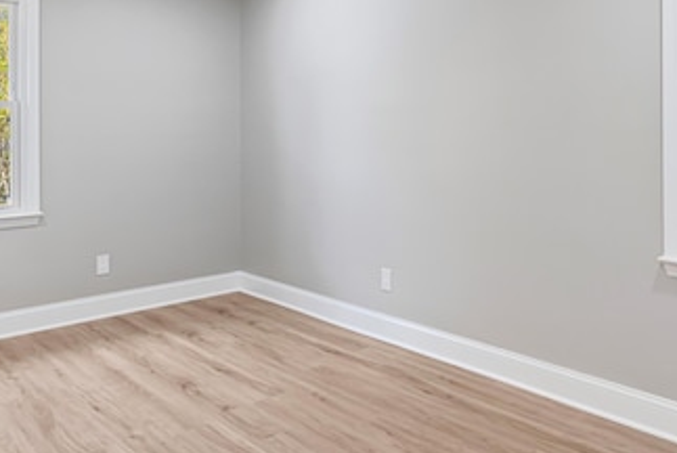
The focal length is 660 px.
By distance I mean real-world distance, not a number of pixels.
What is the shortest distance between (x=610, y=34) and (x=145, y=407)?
2.73 meters

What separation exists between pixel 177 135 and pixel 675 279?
346 centimetres

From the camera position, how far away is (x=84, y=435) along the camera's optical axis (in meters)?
2.96

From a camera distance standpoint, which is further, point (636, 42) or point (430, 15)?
point (430, 15)

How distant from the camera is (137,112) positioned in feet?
15.3

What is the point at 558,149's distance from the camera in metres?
3.12

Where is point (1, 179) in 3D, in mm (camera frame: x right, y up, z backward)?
(-2167, 314, -4222)

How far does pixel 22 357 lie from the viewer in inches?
153

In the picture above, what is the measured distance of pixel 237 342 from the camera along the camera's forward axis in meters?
4.12

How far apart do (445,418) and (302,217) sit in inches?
79.1

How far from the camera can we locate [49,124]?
14.0 feet

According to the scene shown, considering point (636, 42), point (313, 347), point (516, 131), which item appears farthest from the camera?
point (313, 347)

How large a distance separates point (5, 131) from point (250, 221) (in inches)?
73.6

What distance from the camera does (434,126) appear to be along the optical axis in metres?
3.71

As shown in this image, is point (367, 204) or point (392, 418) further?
point (367, 204)

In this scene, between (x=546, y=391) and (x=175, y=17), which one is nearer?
(x=546, y=391)

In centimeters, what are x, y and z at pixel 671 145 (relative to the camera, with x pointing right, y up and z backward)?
(138, 34, -272)

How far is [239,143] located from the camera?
207 inches

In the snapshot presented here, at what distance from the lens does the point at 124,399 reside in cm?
332

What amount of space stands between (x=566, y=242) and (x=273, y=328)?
2.04 meters

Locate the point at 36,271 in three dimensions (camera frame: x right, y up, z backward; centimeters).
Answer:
(-196, -28, -436)

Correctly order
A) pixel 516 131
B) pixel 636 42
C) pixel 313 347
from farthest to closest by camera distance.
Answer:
pixel 313 347, pixel 516 131, pixel 636 42

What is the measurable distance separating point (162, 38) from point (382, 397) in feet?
9.84
